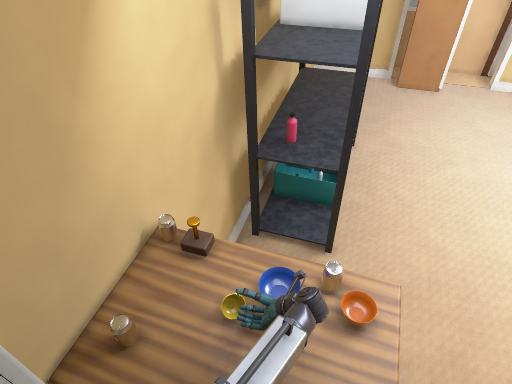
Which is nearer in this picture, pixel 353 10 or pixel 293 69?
pixel 353 10

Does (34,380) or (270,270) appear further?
(270,270)

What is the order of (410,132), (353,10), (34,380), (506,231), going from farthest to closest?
1. (410,132)
2. (506,231)
3. (353,10)
4. (34,380)

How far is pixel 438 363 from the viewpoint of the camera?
175.8cm

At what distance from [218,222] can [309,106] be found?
39.64 inches

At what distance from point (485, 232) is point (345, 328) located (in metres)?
1.874

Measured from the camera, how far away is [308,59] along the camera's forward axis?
59.78 inches

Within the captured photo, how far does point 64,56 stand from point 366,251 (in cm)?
200.7

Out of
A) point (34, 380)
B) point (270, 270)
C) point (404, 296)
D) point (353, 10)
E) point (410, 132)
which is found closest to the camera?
point (34, 380)

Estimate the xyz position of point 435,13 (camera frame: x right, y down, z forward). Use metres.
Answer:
(1.741, -1.731, 3.393)

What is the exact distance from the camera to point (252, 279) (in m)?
1.158

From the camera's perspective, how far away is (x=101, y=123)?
955mm

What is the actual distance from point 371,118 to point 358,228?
1.515 meters

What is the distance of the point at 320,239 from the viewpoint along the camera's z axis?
7.518 ft

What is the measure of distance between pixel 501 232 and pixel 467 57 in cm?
261.4

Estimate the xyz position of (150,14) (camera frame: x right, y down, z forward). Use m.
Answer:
(-0.321, -0.540, 1.064)

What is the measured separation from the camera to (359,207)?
2.580 meters

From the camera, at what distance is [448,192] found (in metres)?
2.674

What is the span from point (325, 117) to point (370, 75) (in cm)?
231.7

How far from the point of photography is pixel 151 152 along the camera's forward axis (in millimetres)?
1217

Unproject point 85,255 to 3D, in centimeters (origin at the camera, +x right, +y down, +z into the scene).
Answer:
(-48.6, 18.1, 99.7)

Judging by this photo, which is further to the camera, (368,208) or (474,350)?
(368,208)

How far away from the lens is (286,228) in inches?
93.28
